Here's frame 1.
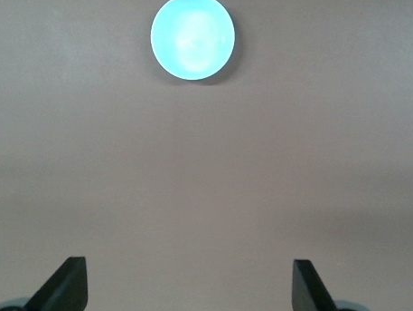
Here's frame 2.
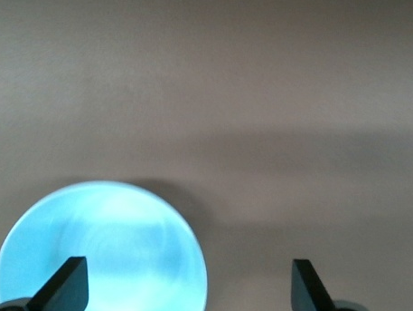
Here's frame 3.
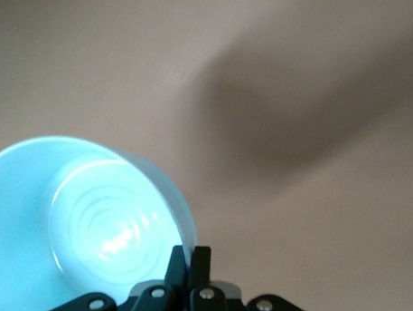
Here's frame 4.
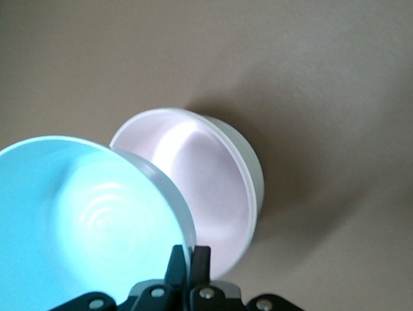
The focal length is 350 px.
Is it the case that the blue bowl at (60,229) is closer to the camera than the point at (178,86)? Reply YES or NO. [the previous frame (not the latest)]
YES
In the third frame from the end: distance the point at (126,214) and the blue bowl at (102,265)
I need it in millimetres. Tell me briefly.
It comes to 39 mm.
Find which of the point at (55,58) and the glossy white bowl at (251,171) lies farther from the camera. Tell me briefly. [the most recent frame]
The farther one is the point at (55,58).
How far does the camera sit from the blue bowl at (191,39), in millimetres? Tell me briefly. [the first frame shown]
522 mm from the camera.
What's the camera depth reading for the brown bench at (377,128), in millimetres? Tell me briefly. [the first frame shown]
I'd say 521 mm.
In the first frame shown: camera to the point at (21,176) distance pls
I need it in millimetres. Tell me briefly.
586 mm.
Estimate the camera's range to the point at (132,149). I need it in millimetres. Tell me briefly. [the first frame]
Around 562 mm.
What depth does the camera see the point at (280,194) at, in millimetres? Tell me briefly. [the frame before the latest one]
Depth: 298 mm.
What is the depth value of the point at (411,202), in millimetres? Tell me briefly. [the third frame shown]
About 269 mm.
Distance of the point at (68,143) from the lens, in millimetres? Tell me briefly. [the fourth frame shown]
Roughly 173 mm.
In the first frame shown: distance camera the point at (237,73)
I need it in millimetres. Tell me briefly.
About 528 mm from the camera.
